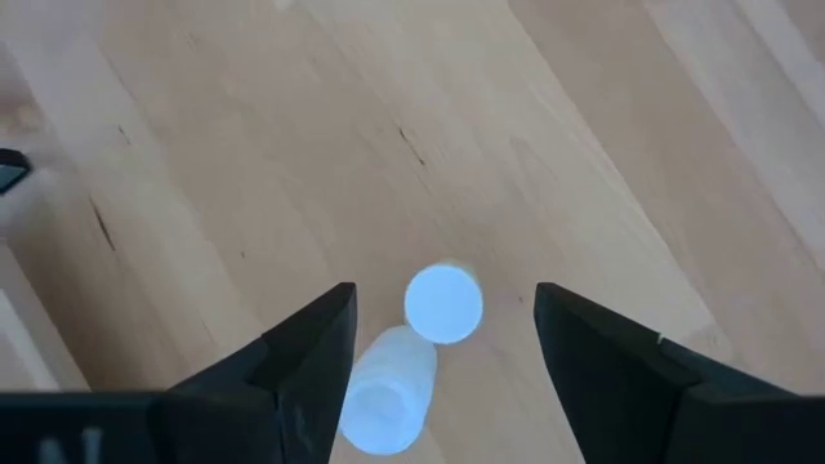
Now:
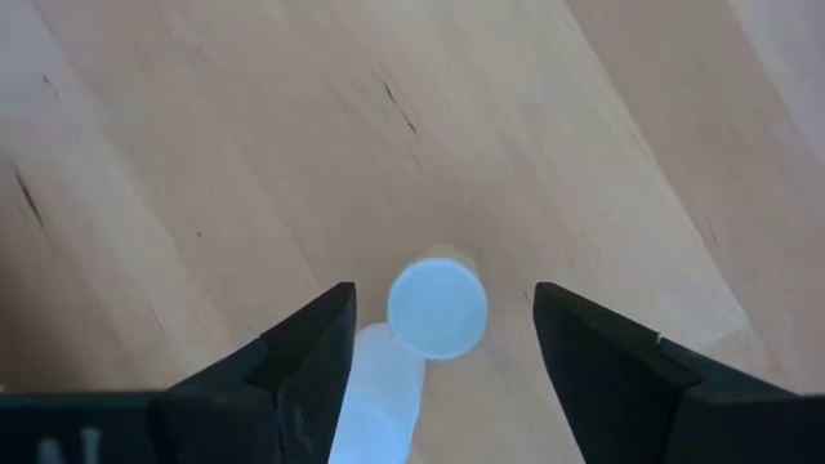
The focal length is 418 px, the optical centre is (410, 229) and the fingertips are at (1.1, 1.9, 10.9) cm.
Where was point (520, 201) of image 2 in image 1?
[511, 218]
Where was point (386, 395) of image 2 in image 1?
[401, 377]
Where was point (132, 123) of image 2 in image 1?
[190, 163]
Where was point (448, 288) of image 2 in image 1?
[451, 288]
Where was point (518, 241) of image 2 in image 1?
[511, 251]
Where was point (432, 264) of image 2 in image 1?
[437, 269]
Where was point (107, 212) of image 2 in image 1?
[167, 237]
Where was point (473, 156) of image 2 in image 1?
[473, 184]
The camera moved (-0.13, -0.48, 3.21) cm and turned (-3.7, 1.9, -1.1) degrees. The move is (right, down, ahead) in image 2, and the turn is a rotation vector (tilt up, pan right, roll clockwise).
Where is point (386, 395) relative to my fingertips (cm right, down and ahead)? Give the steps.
In image 1: (401, 377)
Lens distortion: small
With the camera's turn undone = (401, 377) rotated by (3.7, -1.9, 1.1) degrees = (385, 347)
Shift in y = 347 − 395 = -48 px
Pixels from centre = 347 − 229 = 118 px
Depth = (focal length × move down − pixels from centre × move ahead) / shift = (418 × (-0.48) − 118 × 3.21) / (-48) = (-200.64 − 378.78) / (-48) = -579.42 / (-48) = 12.1 cm
Right of the camera = (x − centre x) × depth / focal length = (386 − 410) × 12.1 / 418 = -0.7 cm
Down from the camera = (y − centre y) × depth / focal length = (395 − 229) × 12.1 / 418 = 4.8 cm
Offset = (right, down, depth) − fingertips = (-0.7, 4.8, 12.1) − (1.1, 1.9, 10.9) = (-1.8, 2.9, 1.2) cm
Would closing now pinch that exact spot? no
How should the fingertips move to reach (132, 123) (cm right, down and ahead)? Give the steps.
In image 1: (190, 163)
Lens distortion: small
With the camera's turn undone = (190, 163) rotated by (3.7, -1.9, 1.1) degrees = (171, 129)
Shift in x = 171 − 132 = 39 px
Pixels from centre = 171 − 410 = -239 px
Depth = (focal length × move right − pixels from centre × move ahead) / shift = (418 × (-0.13) − (-239) × 3.21) / 39 = (-54.34 − (-767.19)) / 39 = 712.85 / 39 = 18.3 cm
Right of the camera ≈ -12.4 cm
Down from the camera ≈ -4.7 cm
Offset = (right, down, depth) − fingertips = (-12.4, -4.7, 18.3) − (1.1, 1.9, 10.9) = (-13.5, -6.6, 7.4) cm
Would closing now pinch that exact spot? no
